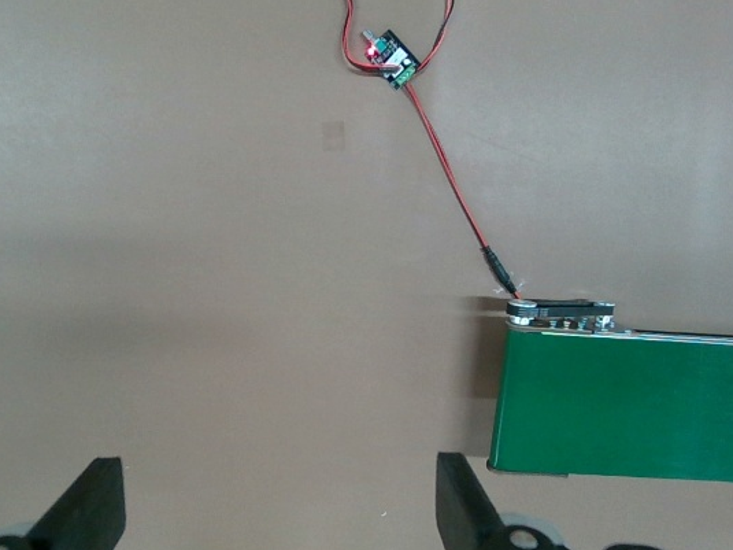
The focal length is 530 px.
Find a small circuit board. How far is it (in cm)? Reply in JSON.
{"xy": [387, 51], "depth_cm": 52.9}
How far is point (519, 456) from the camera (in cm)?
54.1
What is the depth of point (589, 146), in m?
0.556
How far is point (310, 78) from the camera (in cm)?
53.9
